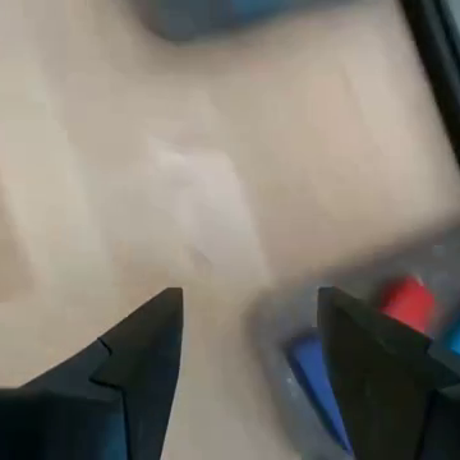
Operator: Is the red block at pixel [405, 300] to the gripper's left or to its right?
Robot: Right.
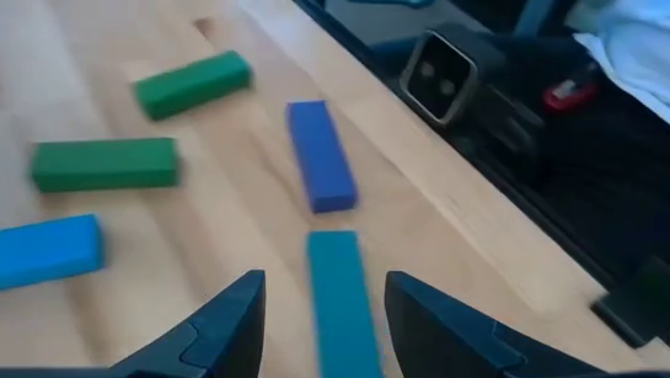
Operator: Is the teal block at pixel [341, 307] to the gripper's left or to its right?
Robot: Right.
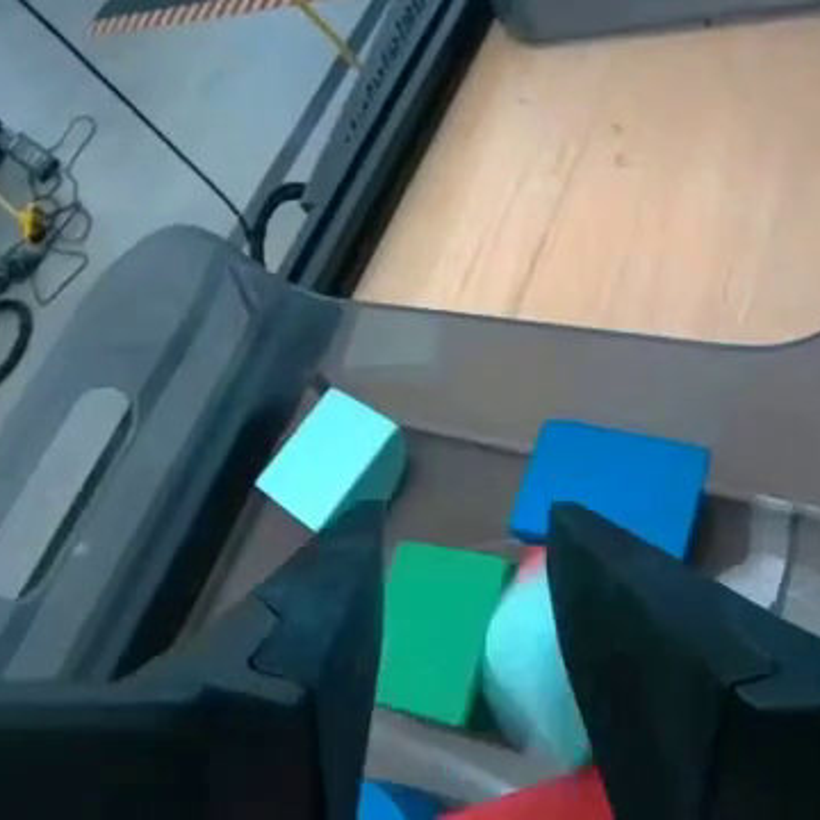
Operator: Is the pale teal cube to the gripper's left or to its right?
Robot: Left.
